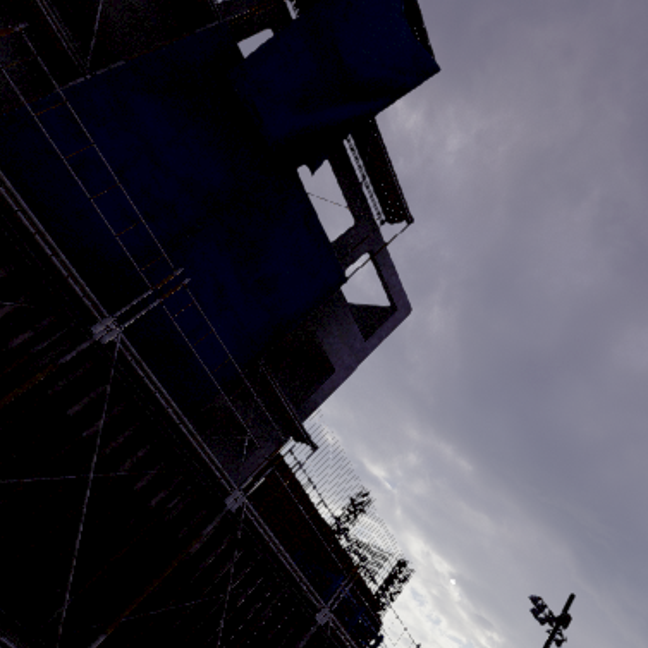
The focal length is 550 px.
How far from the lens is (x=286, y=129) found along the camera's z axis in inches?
620

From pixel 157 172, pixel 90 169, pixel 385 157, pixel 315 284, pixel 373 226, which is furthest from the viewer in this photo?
pixel 373 226

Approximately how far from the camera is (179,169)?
14.4m

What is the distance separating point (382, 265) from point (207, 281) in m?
8.73

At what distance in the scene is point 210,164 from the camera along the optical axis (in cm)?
1489

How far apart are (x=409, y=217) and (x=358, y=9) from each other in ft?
22.0

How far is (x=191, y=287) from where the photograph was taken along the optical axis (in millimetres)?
14775

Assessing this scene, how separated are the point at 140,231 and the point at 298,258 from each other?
4800 mm

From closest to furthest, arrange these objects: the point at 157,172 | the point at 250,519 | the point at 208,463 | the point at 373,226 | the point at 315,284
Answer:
the point at 208,463 → the point at 250,519 → the point at 157,172 → the point at 315,284 → the point at 373,226

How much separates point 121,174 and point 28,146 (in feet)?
6.27

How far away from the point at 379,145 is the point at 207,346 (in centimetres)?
944

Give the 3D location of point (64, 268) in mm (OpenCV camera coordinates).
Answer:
(-3897, -823, 8701)

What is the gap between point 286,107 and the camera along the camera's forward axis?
15.7m

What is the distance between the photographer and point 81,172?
1297 cm

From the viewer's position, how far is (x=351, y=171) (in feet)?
66.9

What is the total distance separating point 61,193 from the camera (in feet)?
41.8

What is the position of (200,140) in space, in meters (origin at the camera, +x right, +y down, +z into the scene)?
(-3.13, -4.71, 14.67)

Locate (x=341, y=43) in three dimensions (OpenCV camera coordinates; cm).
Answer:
(57, -841, 1699)

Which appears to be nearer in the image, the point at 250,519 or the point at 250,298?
the point at 250,519

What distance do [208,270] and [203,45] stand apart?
5.64 m

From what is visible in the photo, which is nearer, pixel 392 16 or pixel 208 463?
pixel 208 463

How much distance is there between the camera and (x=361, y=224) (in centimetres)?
2092
